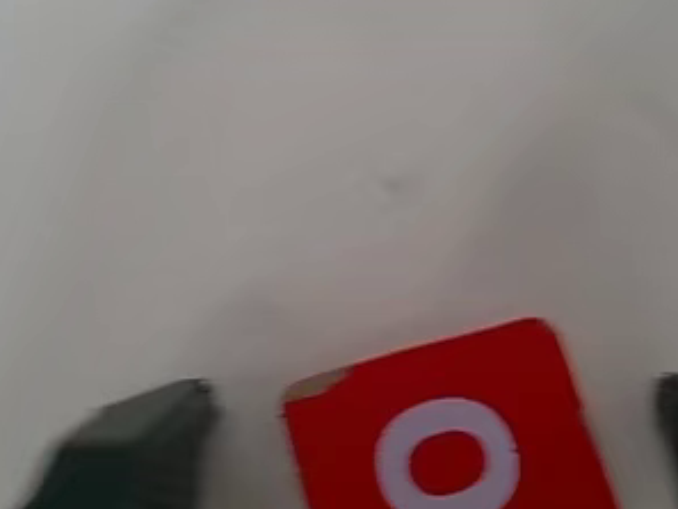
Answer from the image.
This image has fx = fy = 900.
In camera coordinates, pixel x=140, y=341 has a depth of 0.108 metres.
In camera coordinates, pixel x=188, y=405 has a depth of 0.094 metres.
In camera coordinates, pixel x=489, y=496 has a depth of 0.091 metres.
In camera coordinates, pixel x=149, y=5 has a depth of 0.118 metres.
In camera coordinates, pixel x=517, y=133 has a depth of 0.114 metres.
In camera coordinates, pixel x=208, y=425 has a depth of 0.102 metres.
